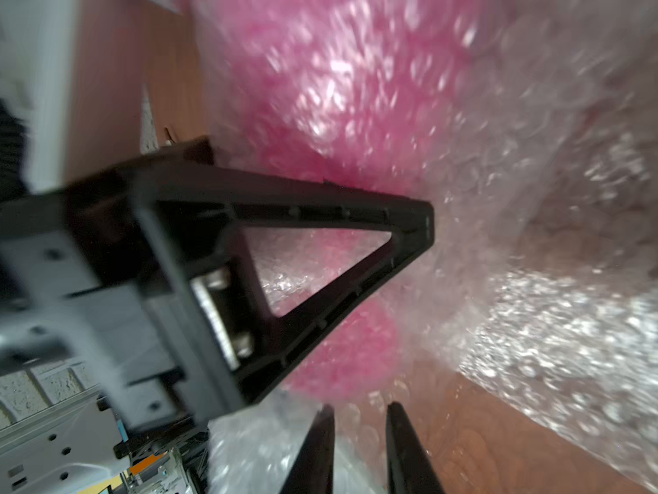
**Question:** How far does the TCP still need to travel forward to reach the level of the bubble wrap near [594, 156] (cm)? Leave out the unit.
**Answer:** 3.5

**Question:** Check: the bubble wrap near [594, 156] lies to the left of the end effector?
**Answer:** no

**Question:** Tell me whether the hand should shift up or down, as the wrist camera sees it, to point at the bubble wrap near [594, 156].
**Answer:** up

